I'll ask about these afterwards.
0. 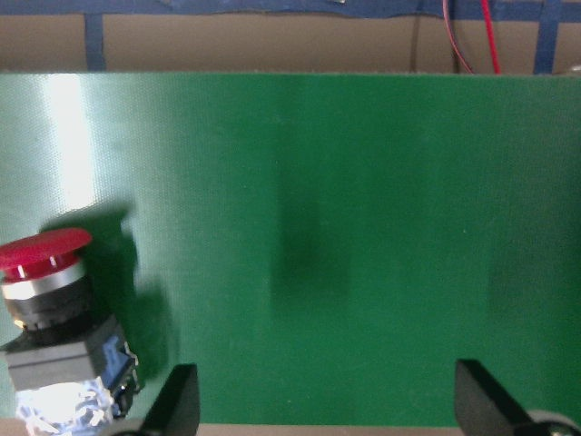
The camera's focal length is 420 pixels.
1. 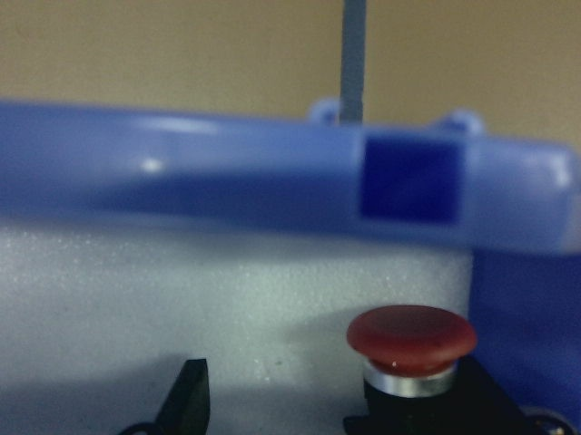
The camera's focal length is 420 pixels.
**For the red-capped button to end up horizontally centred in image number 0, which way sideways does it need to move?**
Right.

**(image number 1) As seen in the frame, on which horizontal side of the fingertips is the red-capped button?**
Right.

